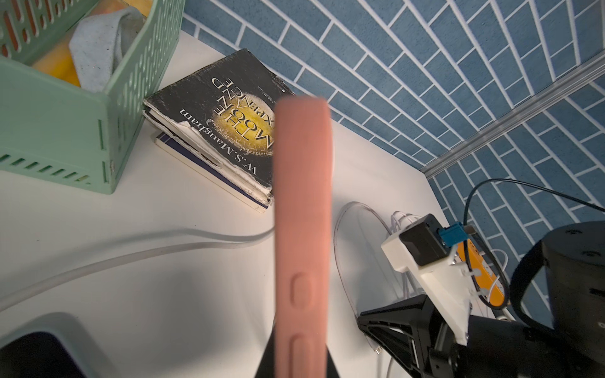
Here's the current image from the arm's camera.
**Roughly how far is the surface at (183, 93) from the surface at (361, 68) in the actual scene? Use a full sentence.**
Going straight from the surface at (183, 93) to the surface at (361, 68) covers 34.8 cm.

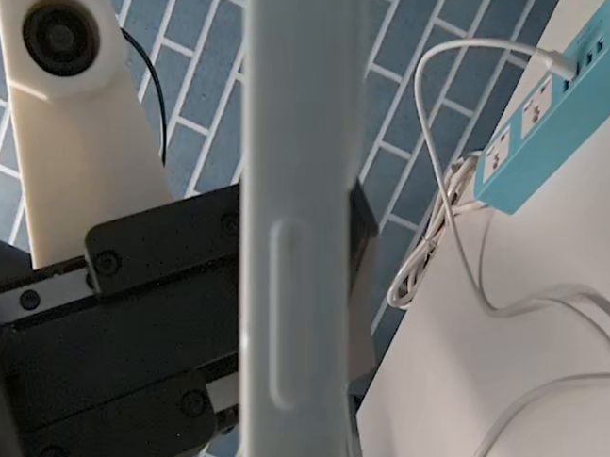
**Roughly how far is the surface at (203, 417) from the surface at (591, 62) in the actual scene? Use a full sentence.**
Going straight from the surface at (203, 417) to the surface at (591, 62) covers 33.3 cm.

